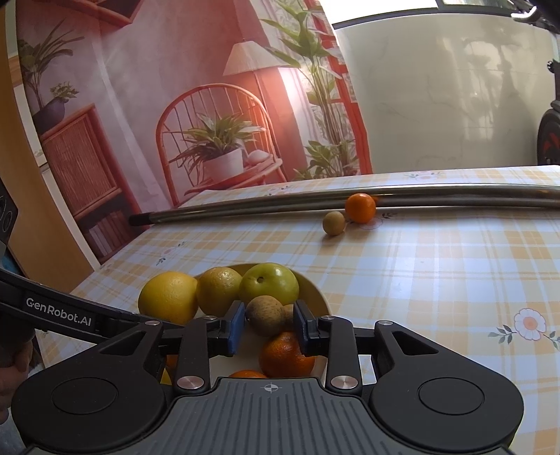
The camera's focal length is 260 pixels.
Given the spot at column 388, row 293 and the spot at column 308, row 56, return the one closer to the camera.

The spot at column 388, row 293.

Estimate the distance between the camera and the spot at column 147, row 280.

35.9 cm.

The spot at column 376, row 198 or the spot at column 442, row 111: which one is nearer the camera?

The spot at column 376, row 198.

What is the depth value of the spot at column 130, row 300?

32.3 cm.

